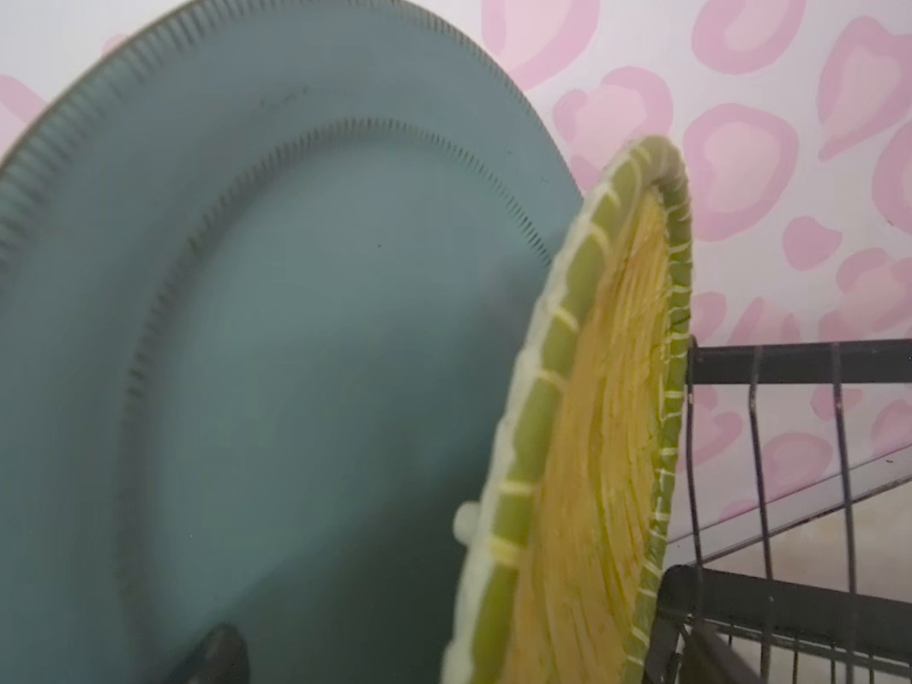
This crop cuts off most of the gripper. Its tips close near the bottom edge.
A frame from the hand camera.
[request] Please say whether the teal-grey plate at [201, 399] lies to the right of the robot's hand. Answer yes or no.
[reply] No
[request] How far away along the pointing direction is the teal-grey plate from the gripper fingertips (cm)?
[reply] 3.1
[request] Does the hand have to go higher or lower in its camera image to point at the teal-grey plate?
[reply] up
